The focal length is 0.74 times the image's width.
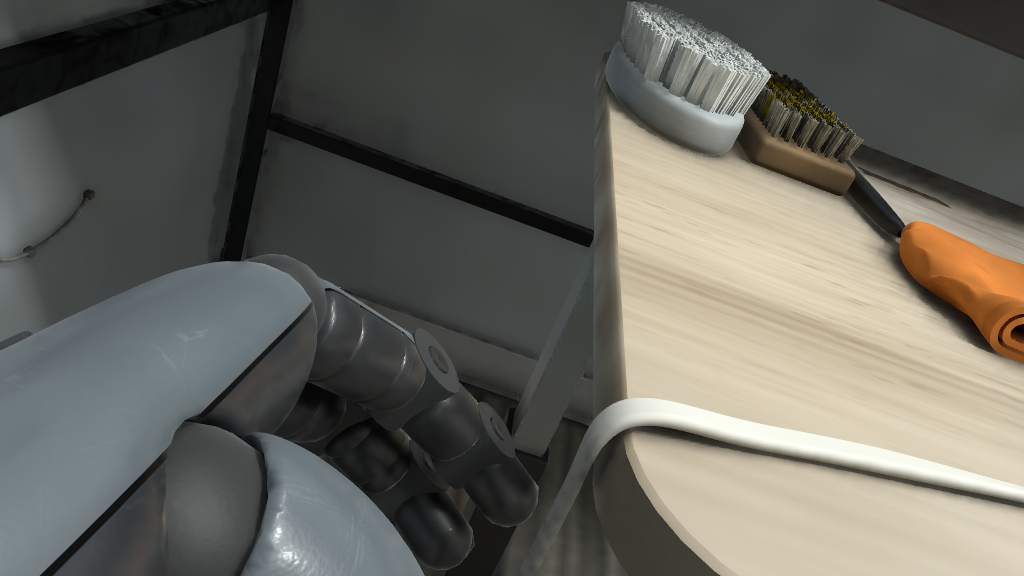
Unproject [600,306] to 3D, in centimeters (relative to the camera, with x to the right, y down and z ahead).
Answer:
(2.3, 0.5, 19.9)

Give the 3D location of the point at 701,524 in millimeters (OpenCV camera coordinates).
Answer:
(31, 38, 124)

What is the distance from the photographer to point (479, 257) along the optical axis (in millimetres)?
1115

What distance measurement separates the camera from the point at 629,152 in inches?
11.40

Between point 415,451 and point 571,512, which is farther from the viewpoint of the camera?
point 571,512

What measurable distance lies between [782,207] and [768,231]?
0.038 metres

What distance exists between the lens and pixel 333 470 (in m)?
0.094

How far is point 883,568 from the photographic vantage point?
5.14 inches

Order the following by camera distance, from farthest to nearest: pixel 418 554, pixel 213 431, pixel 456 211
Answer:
pixel 456 211 > pixel 418 554 > pixel 213 431

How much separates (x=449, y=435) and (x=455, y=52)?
876 millimetres

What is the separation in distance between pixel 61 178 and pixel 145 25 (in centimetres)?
14.7

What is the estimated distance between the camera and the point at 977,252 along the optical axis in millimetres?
294

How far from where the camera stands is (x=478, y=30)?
96.6 cm

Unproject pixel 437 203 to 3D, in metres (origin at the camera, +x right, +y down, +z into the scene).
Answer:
(-0.105, -0.119, 1.082)

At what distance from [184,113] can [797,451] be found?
2.752ft

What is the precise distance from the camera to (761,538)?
0.414 feet

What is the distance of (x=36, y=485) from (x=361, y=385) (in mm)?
90

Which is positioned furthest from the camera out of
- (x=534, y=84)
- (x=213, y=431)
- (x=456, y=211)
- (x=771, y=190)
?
(x=456, y=211)

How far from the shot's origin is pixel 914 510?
149 millimetres

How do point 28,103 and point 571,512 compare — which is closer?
point 28,103

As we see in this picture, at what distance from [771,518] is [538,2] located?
90.2 centimetres

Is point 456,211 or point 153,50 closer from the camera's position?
point 153,50

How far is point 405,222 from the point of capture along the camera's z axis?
43.31 inches
